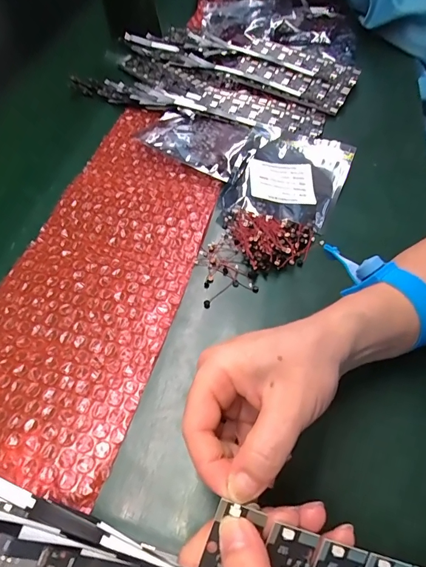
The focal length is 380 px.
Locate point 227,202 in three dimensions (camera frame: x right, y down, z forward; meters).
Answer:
(0.013, -0.070, 0.330)

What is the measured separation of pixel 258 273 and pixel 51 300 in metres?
0.160

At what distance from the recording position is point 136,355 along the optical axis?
262 mm

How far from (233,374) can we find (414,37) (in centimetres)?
53.4

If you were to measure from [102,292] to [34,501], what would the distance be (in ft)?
0.507

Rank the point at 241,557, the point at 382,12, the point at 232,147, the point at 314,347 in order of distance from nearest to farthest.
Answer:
the point at 241,557 < the point at 314,347 < the point at 232,147 < the point at 382,12

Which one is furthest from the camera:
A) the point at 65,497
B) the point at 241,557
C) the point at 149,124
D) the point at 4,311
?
the point at 149,124

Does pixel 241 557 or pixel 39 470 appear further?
pixel 39 470

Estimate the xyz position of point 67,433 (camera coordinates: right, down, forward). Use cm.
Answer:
(-8.9, 9.1, 23.1)

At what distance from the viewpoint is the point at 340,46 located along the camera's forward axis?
489mm

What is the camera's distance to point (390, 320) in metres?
0.205

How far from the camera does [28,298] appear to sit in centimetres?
28.9

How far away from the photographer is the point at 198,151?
0.375 meters

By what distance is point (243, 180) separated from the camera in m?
0.341

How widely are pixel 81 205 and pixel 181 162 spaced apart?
10.3 cm

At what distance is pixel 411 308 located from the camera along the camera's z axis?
0.210m

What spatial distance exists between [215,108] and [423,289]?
0.964ft

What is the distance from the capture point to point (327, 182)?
348 millimetres

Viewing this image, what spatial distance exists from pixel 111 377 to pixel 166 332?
4.8 cm

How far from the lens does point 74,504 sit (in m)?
0.210

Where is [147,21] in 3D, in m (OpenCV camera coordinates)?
(-0.085, -0.342, 0.496)

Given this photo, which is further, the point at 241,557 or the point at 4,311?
the point at 4,311
